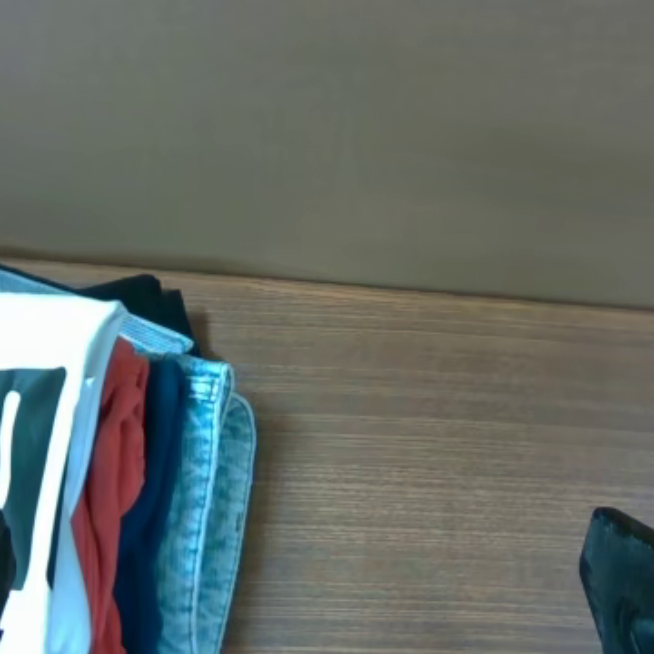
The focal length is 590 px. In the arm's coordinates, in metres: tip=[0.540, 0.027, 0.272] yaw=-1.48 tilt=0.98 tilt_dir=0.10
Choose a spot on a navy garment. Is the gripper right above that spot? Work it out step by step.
Navy garment: at (146, 518)
Where the gripper would land: (303, 628)
Error right in the picture ≈ -0.075 m
Error up in the picture ≈ 0.042 m
Picture right, in the arm's axes = (cos(yaw), sin(yaw)) = (cos(-1.48), sin(-1.48)) = (0.091, -0.996)
Picture up, in the arm's axes = (-sin(yaw), cos(yaw)) = (0.996, 0.091)
Move = error right × picture right + error up × picture up = -0.075 × (0.091, -0.996) + 0.042 × (0.996, 0.091) = (0.035, 0.079) m
New position = tip + move = (0.540, 0.027) + (0.035, 0.079) = (0.575, 0.106) m
Length of the move = √(0.035² + 0.079²) = 0.086 m
Lined up (within 0.02 m)? 0.086 ≥ 0.02, so no
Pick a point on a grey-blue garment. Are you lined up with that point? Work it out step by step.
Grey-blue garment: at (198, 556)
Where the gripper would land: (303, 628)
Error right in the picture ≈ -0.052 m
Error up in the picture ≈ 0.028 m
Picture right, in the arm's axes = (cos(yaw), sin(yaw)) = (cos(-1.48), sin(-1.48)) = (0.091, -0.996)
Picture up, in the arm's axes = (-sin(yaw), cos(yaw)) = (0.996, 0.091)
Move = error right × picture right + error up × picture up = -0.052 × (0.091, -0.996) + 0.028 × (0.996, 0.091) = (0.023, 0.054) m
New position = tip + move = (0.540, 0.027) + (0.023, 0.054) = (0.563, 0.081) m
Length of the move = √(0.023² + 0.054²) = 0.059 m
Lined up (within 0.02 m)? 0.059 ≥ 0.02, so no
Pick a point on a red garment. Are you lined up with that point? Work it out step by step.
Red garment: at (113, 482)
Where the gripper would land: (303, 628)
Error right in the picture ≈ -0.084 m
Error up in the picture ≈ 0.052 m
Picture right, in the arm's axes = (cos(yaw), sin(yaw)) = (cos(-1.48), sin(-1.48)) = (0.091, -0.996)
Picture up, in the arm's axes = (-sin(yaw), cos(yaw)) = (0.996, 0.091)
Move = error right × picture right + error up × picture up = -0.084 × (0.091, -0.996) + 0.052 × (0.996, 0.091) = (0.044, 0.088) m
New position = tip + move = (0.540, 0.027) + (0.044, 0.088) = (0.584, 0.115) m
Length of the move = √(0.044² + 0.088²) = 0.098 m
Lined up (within 0.02 m)? 0.098 ≥ 0.02, so no
